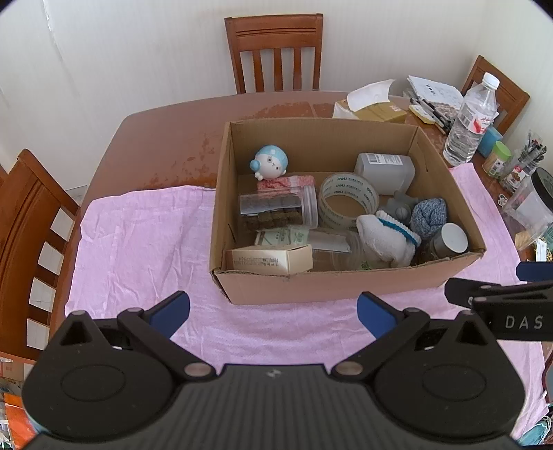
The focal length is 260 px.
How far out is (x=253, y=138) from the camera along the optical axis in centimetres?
34.5

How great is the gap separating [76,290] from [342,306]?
0.385 m

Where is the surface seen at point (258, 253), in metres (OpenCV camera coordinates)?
(-0.014, 0.019, 0.233)

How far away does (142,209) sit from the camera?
0.377m

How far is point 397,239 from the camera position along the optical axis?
269 mm

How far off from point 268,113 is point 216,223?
388 mm

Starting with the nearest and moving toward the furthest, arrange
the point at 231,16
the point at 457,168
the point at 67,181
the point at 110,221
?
the point at 110,221
the point at 457,168
the point at 231,16
the point at 67,181

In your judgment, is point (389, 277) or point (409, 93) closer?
point (389, 277)

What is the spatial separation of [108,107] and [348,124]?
1225 mm

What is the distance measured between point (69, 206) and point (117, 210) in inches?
7.85

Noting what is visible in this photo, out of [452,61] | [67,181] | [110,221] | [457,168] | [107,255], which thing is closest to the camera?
[107,255]

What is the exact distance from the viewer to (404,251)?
0.887ft

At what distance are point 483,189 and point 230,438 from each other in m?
0.568

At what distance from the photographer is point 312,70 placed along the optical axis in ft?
3.125

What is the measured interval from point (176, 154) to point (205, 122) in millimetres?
113

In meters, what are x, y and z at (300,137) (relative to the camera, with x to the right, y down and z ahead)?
(0.036, -0.134, 0.346)

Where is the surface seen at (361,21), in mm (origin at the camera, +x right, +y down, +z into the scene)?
(374, -901, 778)

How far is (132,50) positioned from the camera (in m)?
0.769

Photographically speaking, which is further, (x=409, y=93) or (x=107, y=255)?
(x=409, y=93)

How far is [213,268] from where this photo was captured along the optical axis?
21.1 centimetres

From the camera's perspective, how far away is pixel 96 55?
28.66 inches

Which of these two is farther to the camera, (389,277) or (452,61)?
(452,61)

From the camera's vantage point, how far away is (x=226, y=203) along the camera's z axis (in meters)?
0.290
